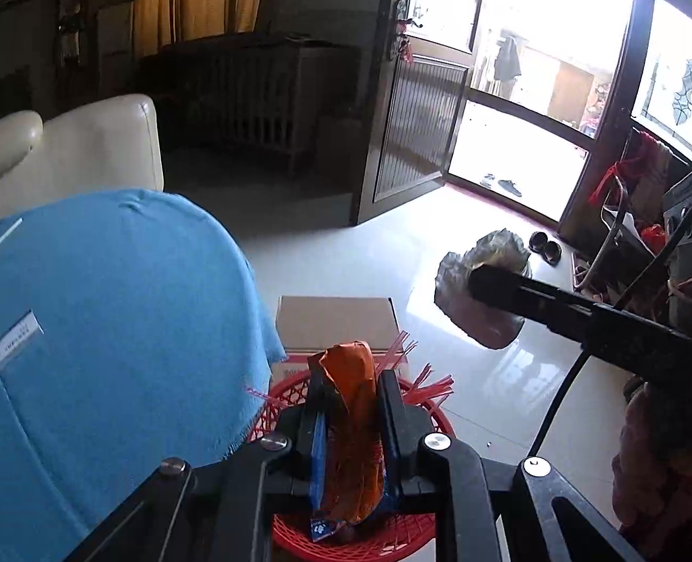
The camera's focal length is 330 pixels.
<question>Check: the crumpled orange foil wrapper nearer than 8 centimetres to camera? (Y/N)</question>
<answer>N</answer>
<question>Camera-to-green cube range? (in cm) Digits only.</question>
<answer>not in view</answer>
